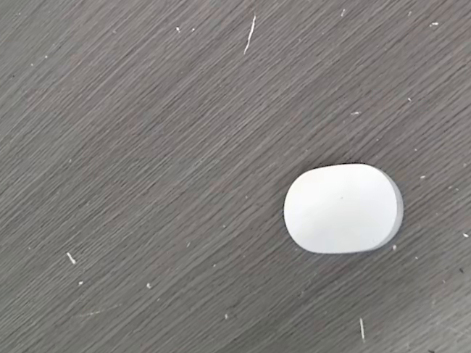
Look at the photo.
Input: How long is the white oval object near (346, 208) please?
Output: Approx. 2.4 in.
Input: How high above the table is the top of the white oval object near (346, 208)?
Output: Approx. 1.0 in.
